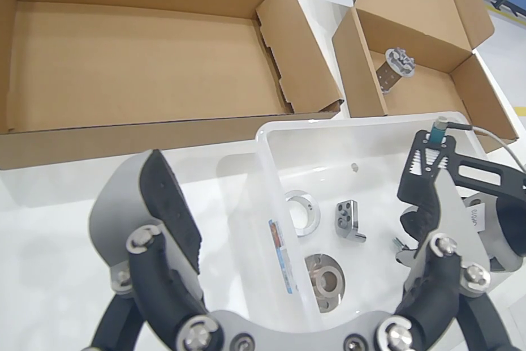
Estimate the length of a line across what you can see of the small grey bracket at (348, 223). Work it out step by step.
Physical size ≈ 4.6 cm
Edges: (342, 201), (353, 240)
Size in pixels = √((353 − 342)² + (240 − 201)²) = 41 px
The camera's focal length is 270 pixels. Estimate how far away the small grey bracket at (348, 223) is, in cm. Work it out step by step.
Distance = focal length × physical size ÷ size in pixels = 270 × 4.6 ÷ 41 = 30.3 cm
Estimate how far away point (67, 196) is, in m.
0.229
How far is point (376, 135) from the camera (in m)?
0.315
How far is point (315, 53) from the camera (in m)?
0.331
